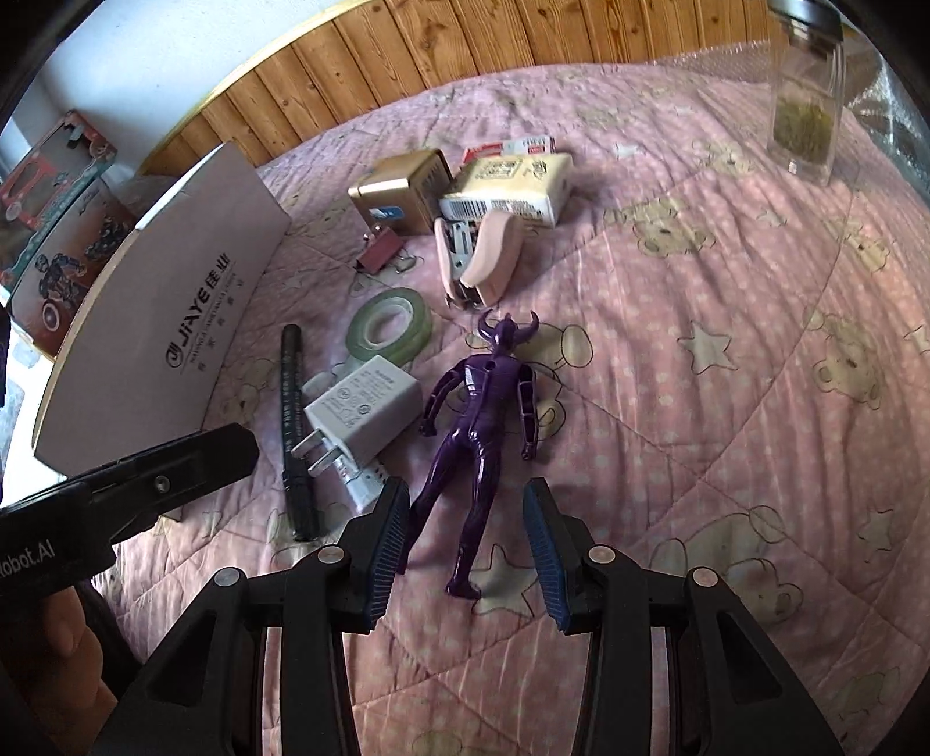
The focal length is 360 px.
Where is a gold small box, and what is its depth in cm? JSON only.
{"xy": [399, 195], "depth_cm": 19.3}
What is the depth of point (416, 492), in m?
0.143
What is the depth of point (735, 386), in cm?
11.8
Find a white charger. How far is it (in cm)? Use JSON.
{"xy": [366, 410], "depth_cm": 13.7}
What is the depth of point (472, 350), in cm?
16.6
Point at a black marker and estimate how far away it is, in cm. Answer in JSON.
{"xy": [298, 494], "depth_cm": 14.9}
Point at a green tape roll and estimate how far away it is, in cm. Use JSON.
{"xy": [395, 303], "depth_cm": 19.0}
